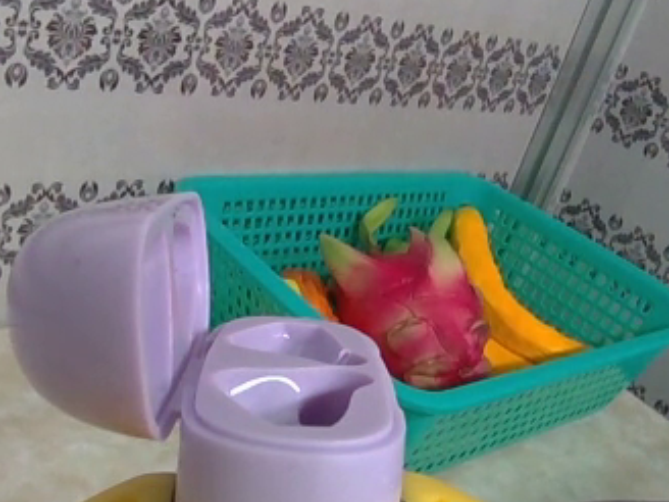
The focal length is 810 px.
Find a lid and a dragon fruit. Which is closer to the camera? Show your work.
Lid: at (109, 288), depth ≈ 8.0 cm
Dragon fruit: at (413, 298), depth ≈ 53.3 cm
Comparison: 8.0 < 53.3
Answer: lid
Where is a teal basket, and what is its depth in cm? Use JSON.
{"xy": [268, 221], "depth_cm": 62.0}
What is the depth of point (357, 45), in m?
0.612
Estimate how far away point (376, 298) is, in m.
0.545
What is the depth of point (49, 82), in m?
0.479
